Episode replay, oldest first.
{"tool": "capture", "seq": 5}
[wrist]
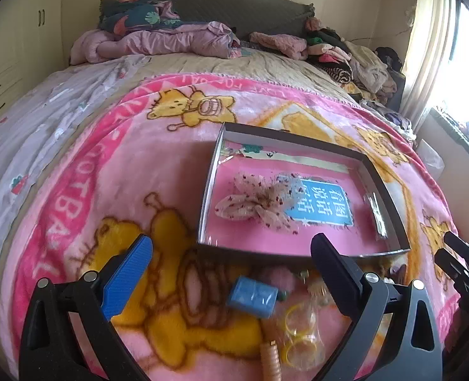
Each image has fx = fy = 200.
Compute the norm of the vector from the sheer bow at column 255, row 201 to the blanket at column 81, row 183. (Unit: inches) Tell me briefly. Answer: Roughly 10.2 inches in a straight line.
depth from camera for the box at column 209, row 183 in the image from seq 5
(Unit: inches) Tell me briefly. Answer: It's roughly 9.3 inches from the lens.
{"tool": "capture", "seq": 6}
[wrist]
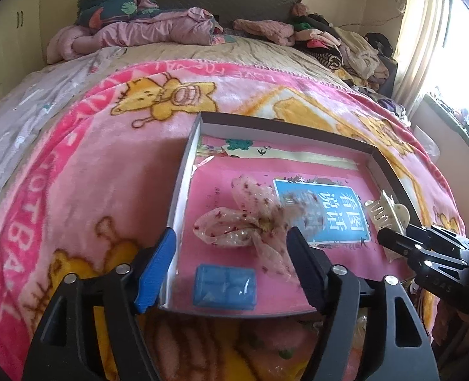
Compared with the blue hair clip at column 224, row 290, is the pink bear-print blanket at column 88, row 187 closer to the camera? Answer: no
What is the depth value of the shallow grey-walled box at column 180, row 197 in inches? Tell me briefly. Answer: It's about 6.3 inches away.
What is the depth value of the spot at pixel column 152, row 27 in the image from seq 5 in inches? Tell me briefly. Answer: Its depth is about 31.8 inches.
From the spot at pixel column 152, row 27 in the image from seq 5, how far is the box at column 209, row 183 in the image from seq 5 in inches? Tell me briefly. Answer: Around 49.1 inches, point to point.
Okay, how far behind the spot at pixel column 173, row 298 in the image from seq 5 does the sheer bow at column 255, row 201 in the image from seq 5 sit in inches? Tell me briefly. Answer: The gap is 2.7 inches.
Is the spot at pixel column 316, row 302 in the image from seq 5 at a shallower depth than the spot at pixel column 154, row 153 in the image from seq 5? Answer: yes
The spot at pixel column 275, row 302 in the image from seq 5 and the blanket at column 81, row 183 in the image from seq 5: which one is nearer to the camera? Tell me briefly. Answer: The spot at pixel column 275, row 302 in the image from seq 5, I think.
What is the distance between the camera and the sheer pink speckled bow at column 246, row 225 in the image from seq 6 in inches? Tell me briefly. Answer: 6.2 inches or so.
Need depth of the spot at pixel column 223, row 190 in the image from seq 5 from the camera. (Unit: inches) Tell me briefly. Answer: Looks like 10.4 inches.
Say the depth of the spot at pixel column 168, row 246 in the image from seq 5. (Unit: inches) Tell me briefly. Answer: It's roughly 7.9 inches from the lens.
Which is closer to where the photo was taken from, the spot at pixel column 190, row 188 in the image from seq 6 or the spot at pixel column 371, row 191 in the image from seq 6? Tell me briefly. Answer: The spot at pixel column 190, row 188 in the image from seq 6 sits closer.
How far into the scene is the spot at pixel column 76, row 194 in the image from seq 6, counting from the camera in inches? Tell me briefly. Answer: It's roughly 6.5 inches from the lens.
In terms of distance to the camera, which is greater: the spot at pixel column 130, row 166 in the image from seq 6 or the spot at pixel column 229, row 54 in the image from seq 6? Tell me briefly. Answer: The spot at pixel column 229, row 54 in the image from seq 6 is deeper.
